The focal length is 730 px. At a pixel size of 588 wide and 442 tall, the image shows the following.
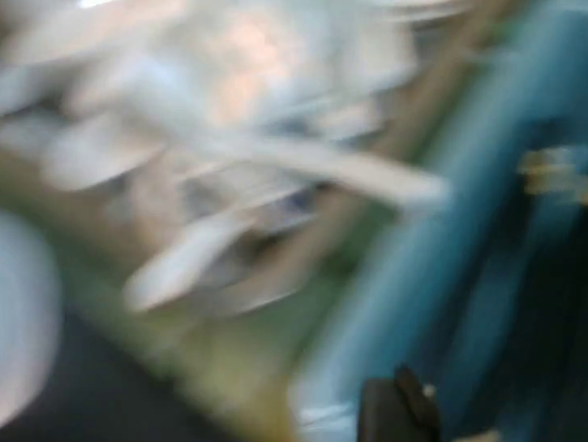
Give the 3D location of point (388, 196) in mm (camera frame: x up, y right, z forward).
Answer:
(11, 43, 336)

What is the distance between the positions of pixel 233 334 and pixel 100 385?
0.245 feet

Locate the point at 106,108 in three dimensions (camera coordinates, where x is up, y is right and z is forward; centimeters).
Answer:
(5.5, -9.1, 35.4)

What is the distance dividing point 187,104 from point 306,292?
12.7 centimetres

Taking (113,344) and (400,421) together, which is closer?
(400,421)

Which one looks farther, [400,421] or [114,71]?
[114,71]

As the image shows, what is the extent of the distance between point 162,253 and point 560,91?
0.246m

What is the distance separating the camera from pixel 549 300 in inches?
15.82

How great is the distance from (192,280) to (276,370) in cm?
9.9

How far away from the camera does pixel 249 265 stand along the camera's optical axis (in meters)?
0.328

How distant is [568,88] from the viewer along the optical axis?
423mm

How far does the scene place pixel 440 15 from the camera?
400 mm

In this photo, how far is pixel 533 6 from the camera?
409 mm

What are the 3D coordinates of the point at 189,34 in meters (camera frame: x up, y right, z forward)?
(0.087, -0.049, 0.345)

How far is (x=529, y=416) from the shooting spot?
0.372 meters

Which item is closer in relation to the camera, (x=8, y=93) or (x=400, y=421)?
(x=400, y=421)

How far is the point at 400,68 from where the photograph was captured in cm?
36.4

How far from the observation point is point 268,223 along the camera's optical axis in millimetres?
343

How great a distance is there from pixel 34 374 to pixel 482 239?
24.7 cm

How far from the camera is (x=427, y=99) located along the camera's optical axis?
36.1 centimetres

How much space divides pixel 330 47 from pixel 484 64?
0.089 m
